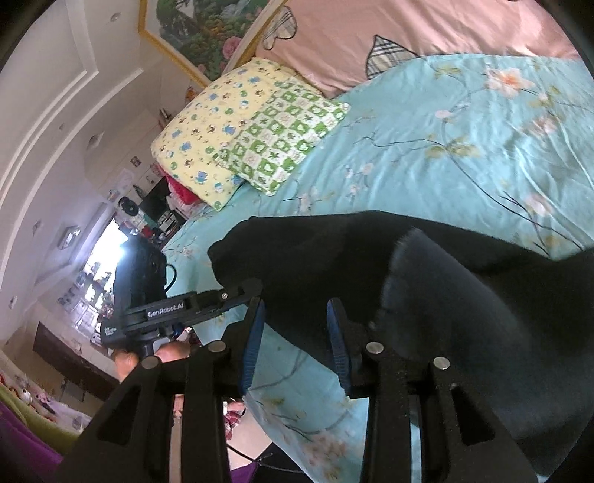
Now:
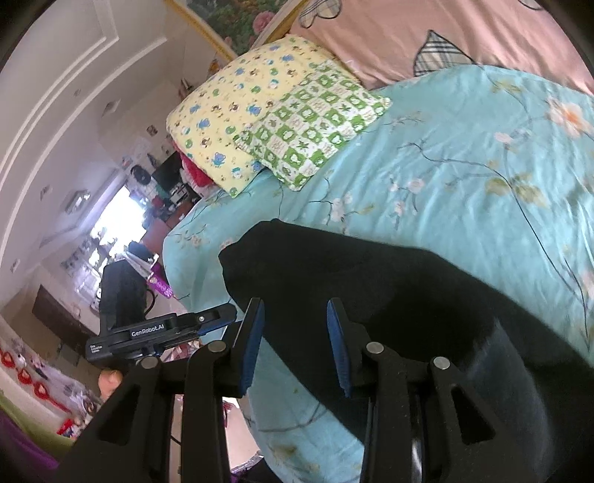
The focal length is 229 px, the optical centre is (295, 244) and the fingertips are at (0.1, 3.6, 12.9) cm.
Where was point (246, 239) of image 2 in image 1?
[231, 234]
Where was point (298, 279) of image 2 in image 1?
[272, 254]
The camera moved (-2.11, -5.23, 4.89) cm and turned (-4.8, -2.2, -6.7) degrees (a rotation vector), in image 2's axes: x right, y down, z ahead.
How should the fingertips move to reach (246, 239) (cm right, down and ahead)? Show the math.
In image 1: (231, 234)
Lens distortion: small
Without the rotation = (231, 234) rotated by (4.8, 2.2, 6.7) degrees = (243, 208)
Parallax in y = 208 - 239 = -31 px
Pixels from centre = 208 - 244 = -36 px
Depth = (focal length · move down - pixels from centre · move ahead) / parallax = (229 · (-5.23) - (-36) · 4.89) / (-31) = (-1197.67 - (-176.04)) / (-31) = -1021.63 / (-31) = 33.0 cm
Right of the camera ≈ -7.2 cm
Down from the camera ≈ -0.9 cm
From the fingertips = (right, down, depth) - fingertips = (-7.2, -0.9, 33.0) - (0.1, 3.6, 12.9) = (-7.3, -4.5, 20.1) cm
Between the fingers? no
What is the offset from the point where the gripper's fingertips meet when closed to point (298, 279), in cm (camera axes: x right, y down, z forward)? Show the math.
In image 1: (272, 254)
Lens distortion: small
Without the rotation = (272, 254) rotated by (4.8, 2.2, 6.7) degrees = (281, 233)
Parallax in y = 233 - 279 = -46 px
Pixels from centre = 233 - 244 = -11 px
Depth = (focal length · move down - pixels from centre · move ahead) / parallax = (229 · (-5.23) - (-11) · 4.89) / (-46) = (-1197.67 - (-53.79)) / (-46) = -1143.88 / (-46) = 24.9 cm
Right of the camera = (x - centre x) · depth / focal length = (298 - 295) · 24.9 / 229 = 0.3 cm
Down from the camera = (y - centre y) · depth / focal length = (279 - 244) · 24.9 / 229 = 3.8 cm
From the fingertips = (right, down, depth) - fingertips = (0.3, 3.8, 24.9) - (0.1, 3.6, 12.9) = (0.2, 0.2, 12.0) cm
Between the fingers? no
